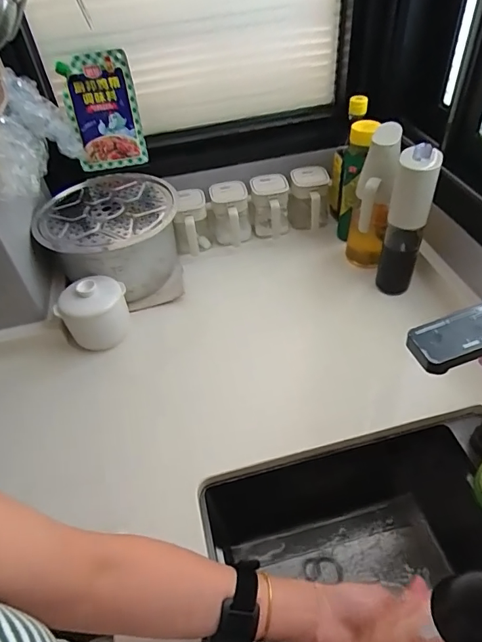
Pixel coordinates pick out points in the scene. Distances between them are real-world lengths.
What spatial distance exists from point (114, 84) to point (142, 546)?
784mm

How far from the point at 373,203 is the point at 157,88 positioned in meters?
0.47

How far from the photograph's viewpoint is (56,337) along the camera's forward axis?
718mm

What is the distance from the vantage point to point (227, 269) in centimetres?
88.9

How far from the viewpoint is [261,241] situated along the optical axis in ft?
3.00

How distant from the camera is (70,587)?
32.6 centimetres

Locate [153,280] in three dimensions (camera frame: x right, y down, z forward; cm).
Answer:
(-15.8, -7.3, 78.3)

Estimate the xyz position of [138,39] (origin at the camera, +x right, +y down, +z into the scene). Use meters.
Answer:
(-0.179, -0.495, 0.761)

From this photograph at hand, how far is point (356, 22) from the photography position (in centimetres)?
84.9

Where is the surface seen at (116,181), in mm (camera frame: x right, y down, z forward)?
(-244, -273, 850)

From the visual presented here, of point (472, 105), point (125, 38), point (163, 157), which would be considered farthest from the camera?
point (163, 157)

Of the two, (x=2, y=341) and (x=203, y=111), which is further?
(x=203, y=111)

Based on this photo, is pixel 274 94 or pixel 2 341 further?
pixel 274 94

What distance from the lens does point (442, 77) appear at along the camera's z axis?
30.94 inches

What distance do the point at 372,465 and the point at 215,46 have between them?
79.8 centimetres

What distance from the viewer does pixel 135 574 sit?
0.37 meters

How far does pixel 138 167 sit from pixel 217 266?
0.25 metres

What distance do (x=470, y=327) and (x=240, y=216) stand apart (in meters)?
0.57

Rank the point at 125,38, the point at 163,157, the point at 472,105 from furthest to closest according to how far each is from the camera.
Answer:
1. the point at 163,157
2. the point at 125,38
3. the point at 472,105

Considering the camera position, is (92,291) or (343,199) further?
(343,199)

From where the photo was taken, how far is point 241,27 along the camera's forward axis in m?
0.77

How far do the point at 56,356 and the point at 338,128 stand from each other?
71.6cm

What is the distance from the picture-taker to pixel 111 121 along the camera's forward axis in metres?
0.83
